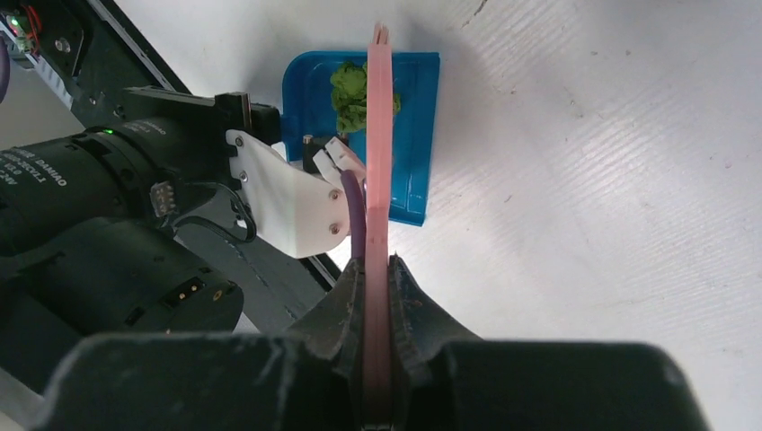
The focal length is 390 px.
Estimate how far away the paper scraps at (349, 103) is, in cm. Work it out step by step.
Real size ≈ 5.0 cm
Edge pixels: (349, 61), (349, 133)
Apparent size = 133 - 61 = 72 px
Depth = focal length · real size / apparent size = 390 · 5.0 / 72 = 27.1 cm
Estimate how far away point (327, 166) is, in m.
0.190
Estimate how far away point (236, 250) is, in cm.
41.7
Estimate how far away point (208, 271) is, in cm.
14.5
